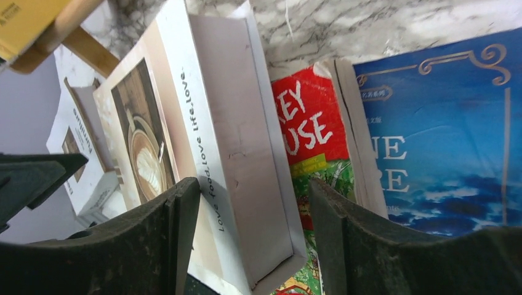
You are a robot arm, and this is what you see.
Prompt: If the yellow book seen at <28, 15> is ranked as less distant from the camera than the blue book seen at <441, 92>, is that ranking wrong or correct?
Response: Wrong

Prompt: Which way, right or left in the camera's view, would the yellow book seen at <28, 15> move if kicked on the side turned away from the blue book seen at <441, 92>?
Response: Right

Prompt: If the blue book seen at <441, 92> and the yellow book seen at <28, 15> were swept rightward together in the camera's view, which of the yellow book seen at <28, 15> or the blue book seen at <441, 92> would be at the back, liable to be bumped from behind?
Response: The yellow book

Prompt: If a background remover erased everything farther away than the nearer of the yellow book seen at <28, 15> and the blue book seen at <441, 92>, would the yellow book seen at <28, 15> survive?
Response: No

